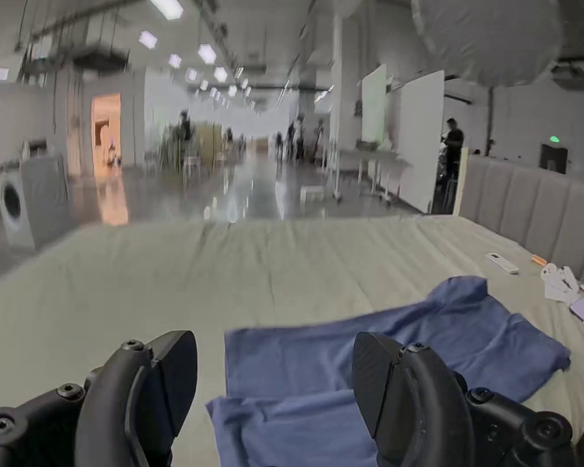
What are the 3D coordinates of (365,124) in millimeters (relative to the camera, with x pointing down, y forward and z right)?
(-2011, 4342, 1393)

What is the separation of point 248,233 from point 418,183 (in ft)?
9.280

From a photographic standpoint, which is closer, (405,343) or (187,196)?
(405,343)

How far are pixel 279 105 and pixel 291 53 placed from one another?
1.923 meters

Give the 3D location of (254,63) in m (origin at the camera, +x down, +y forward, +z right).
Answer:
(-5.360, 6.780, -1.109)

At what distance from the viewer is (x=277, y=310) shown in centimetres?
52.6

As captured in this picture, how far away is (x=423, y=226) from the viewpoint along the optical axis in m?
1.084

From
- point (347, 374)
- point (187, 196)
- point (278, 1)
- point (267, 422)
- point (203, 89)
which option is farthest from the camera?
point (203, 89)

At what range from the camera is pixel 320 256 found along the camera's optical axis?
784mm

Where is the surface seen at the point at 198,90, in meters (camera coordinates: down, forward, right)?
(-4.213, 6.377, -2.706)

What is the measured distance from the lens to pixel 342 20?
4752mm

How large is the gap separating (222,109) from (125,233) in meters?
7.010

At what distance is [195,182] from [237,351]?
484.6cm

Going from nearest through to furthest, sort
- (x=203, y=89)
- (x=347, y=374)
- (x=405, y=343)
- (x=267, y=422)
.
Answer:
(x=267, y=422) < (x=347, y=374) < (x=405, y=343) < (x=203, y=89)

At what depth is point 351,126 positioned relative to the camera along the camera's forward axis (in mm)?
5706

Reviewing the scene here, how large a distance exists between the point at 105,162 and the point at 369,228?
7.674 m

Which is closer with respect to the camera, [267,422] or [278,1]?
[267,422]

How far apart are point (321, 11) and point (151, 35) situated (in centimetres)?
501.9

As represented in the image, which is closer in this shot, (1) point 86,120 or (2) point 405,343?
(2) point 405,343

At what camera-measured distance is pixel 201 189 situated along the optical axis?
4.244m

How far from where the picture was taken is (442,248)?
849mm

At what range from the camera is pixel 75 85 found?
4605 mm

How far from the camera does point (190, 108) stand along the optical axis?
6471 millimetres
